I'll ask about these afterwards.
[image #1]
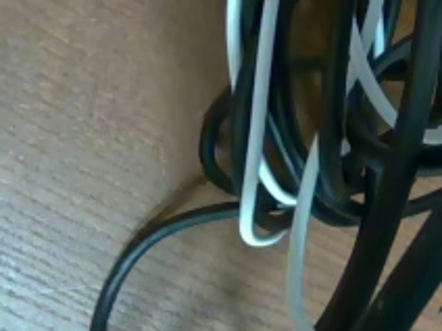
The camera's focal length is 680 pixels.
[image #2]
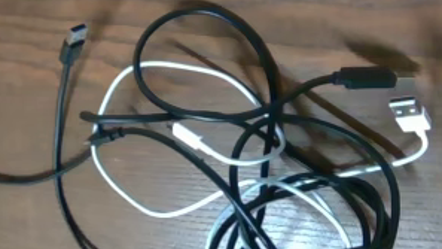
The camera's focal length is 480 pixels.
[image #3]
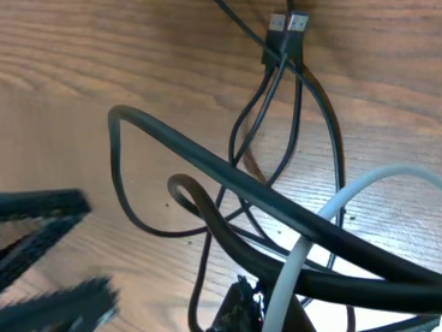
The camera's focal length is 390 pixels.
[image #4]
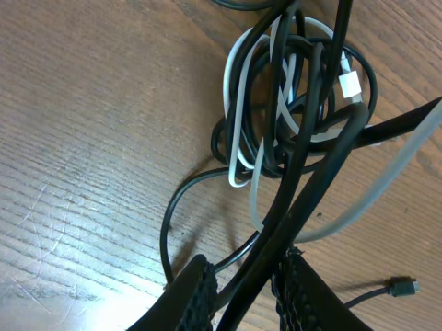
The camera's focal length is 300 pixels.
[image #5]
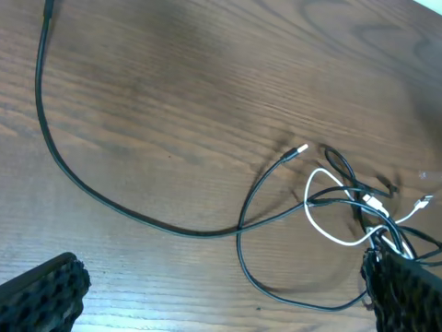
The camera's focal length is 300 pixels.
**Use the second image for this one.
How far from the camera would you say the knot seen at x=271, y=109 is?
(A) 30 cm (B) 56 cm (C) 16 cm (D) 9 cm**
(A)

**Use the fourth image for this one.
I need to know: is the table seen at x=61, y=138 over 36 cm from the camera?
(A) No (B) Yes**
(A)

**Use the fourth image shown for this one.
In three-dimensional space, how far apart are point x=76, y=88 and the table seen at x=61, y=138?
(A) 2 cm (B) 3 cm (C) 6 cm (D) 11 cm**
(B)

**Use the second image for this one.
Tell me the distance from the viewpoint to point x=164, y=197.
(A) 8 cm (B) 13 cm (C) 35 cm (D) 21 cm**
(C)

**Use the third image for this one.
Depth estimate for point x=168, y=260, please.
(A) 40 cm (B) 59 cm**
(A)

